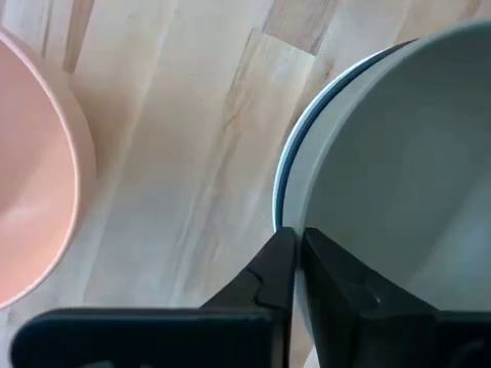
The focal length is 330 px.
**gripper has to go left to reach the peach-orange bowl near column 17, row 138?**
Yep.

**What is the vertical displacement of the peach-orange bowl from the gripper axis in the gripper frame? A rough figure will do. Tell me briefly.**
Target offset 14 mm up.

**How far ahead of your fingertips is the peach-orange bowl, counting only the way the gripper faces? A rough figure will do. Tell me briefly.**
Looks like 107 mm.

